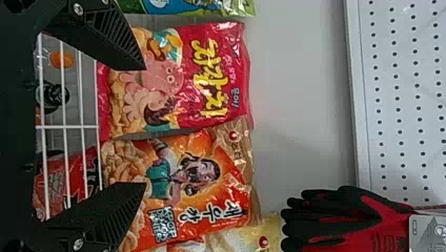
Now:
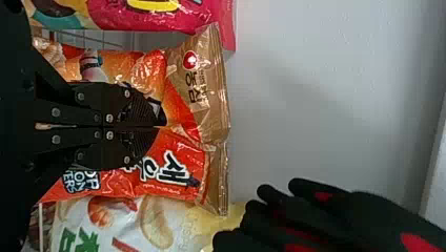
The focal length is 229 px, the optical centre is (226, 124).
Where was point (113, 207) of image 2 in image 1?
[185, 245]
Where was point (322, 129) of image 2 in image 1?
[304, 160]
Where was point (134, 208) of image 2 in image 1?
[201, 241]
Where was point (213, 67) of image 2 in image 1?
[244, 138]
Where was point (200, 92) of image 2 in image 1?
[240, 153]
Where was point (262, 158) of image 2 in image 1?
[273, 184]
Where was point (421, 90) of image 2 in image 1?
[343, 134]
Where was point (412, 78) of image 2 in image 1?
[339, 129]
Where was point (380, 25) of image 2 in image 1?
[320, 106]
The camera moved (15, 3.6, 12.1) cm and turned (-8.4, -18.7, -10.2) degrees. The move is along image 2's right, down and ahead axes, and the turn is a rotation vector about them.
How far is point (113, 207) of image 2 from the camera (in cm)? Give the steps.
Same point in image 1: (185, 245)
Lens distortion: small
Corrected for the turn = (185, 245) rotated by (8.4, 18.7, 10.2) degrees = (244, 201)
Disparity in x = 244 − 113 = 131 px
Pixels from centre = 244 − 226 = 18 px
Depth = (focal length × move right − pixels from centre × move ahead) / disparity = (229 × 15 − 18 × 12.1) / 131 = (3435 − 217.8) / 131 = 3217.2 / 131 = 24.6 cm
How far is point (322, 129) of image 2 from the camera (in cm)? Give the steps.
Same point in image 1: (304, 160)
Lens distortion: small
Corrected for the turn = (304, 160) rotated by (8.4, 18.7, 10.2) degrees = (392, 152)
Disparity in x = 392 − 322 = 70 px
Pixels from centre = 392 − 226 = 166 px
Depth = (focal length × move right − pixels from centre × move ahead) / disparity = (229 × 15 − 166 × 12.1) / 70 = (3435 − 2008.6) / 70 = 1426.4 / 70 = 20.4 cm
